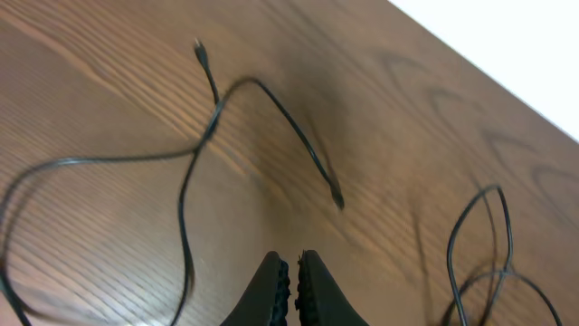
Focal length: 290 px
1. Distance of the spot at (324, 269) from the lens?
approx. 7.8 centimetres
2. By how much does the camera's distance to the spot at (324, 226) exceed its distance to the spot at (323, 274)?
approx. 26.5 centimetres
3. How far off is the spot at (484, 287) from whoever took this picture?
approx. 37.5 centimetres
